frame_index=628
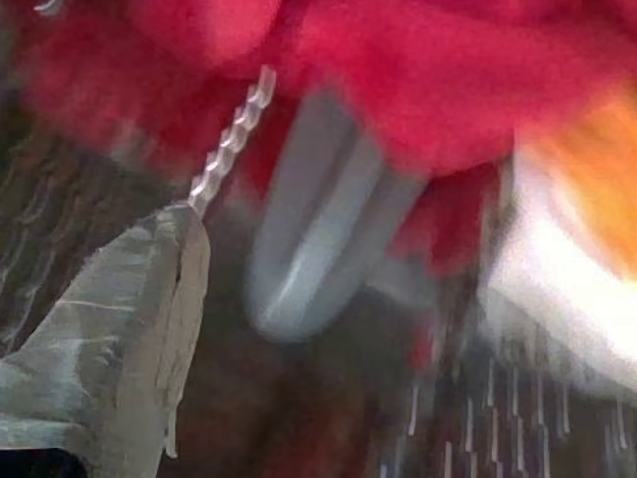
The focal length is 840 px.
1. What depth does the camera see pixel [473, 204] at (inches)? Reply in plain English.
Depth: 13.6 in.
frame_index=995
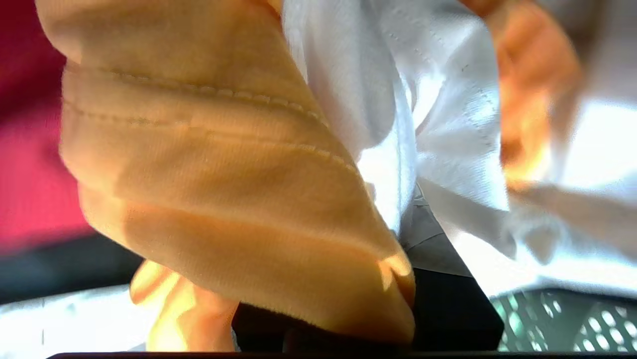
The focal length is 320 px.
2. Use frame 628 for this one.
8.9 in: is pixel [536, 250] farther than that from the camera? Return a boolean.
True
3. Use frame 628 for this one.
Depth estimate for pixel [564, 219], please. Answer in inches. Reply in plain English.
12.8 in, roughly.
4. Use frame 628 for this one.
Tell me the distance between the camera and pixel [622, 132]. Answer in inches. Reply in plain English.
Roughly 12.3 in.
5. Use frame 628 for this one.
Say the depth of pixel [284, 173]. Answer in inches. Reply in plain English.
13.4 in.
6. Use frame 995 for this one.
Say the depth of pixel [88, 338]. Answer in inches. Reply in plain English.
Maybe 21.3 in.
